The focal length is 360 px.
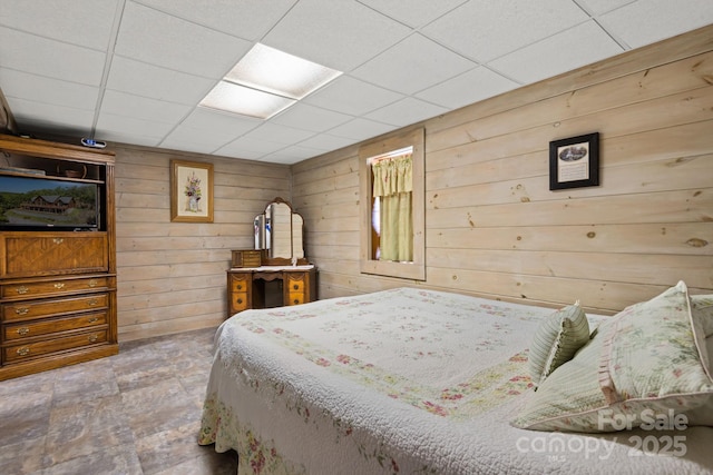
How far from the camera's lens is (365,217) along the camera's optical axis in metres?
3.96

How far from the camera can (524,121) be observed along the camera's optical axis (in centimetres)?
254

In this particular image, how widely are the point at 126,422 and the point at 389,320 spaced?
1803mm

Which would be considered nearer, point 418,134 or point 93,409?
point 93,409

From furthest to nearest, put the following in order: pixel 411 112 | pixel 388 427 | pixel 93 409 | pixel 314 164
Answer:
pixel 314 164 > pixel 411 112 > pixel 93 409 > pixel 388 427

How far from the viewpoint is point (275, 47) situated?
77.0 inches

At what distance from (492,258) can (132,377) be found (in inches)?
122

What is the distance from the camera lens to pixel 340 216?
4.34 meters

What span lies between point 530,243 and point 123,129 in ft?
12.4

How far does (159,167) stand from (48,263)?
5.00 ft

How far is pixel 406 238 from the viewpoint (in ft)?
11.8

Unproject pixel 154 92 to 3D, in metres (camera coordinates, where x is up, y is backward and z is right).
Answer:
(1.04, -2.54, -1.45)

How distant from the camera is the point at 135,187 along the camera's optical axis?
160 inches

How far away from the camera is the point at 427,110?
9.78ft

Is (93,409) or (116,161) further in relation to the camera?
(116,161)

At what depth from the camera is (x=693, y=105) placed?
72.5 inches

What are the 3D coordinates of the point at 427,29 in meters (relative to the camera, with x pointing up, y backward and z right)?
(1.06, -1.80, 0.36)

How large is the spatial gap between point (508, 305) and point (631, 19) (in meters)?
1.70

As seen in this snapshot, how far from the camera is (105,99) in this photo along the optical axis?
105 inches

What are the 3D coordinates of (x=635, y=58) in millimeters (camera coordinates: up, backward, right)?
(1025, -2029, 1594)

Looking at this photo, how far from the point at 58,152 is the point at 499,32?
3.73 meters

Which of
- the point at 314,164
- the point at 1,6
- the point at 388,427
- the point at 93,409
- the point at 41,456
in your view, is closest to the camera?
the point at 388,427

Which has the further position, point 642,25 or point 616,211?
point 616,211
